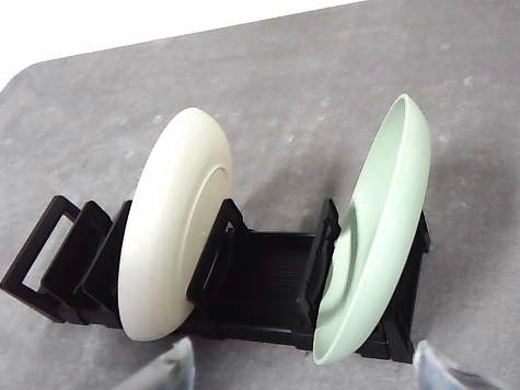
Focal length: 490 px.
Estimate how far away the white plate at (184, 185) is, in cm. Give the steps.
Real size ≈ 18.0 cm
Edge pixels: (135, 338), (207, 114)
Size in pixels = √((207 - 135)² + (338 - 114)²) = 235 px
Depth = focal length · real size / size in pixels = 490 · 18.0 / 235 = 37.5 cm
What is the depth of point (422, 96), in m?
0.55
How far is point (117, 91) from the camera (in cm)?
78.6
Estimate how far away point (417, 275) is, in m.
0.43
